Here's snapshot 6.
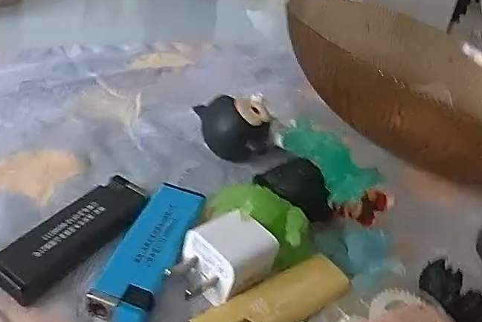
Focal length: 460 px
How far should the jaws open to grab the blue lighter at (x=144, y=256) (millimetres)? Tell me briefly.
Just about 24 millimetres.

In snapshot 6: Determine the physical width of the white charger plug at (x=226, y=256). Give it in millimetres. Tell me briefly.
roughly 37 millimetres

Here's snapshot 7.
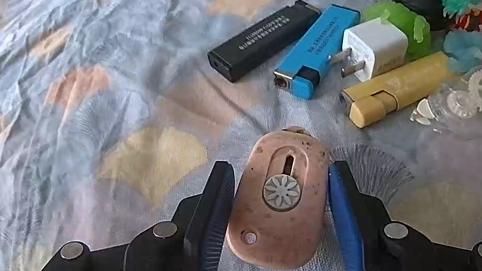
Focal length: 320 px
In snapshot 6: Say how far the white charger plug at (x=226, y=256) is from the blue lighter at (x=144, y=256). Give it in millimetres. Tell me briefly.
About 34 millimetres apart.

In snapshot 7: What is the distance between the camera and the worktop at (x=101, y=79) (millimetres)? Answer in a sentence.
I'd estimate 189 millimetres.

